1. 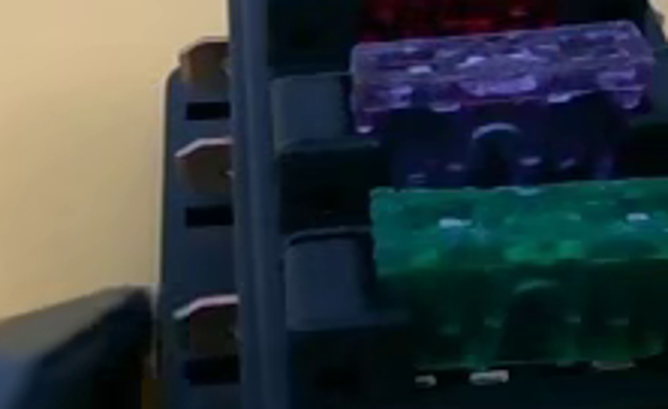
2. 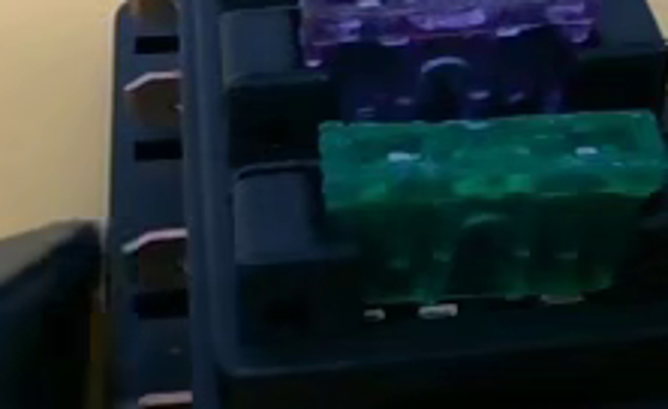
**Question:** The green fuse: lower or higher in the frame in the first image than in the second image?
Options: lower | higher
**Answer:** lower

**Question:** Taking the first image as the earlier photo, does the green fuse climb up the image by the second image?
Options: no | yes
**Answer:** yes

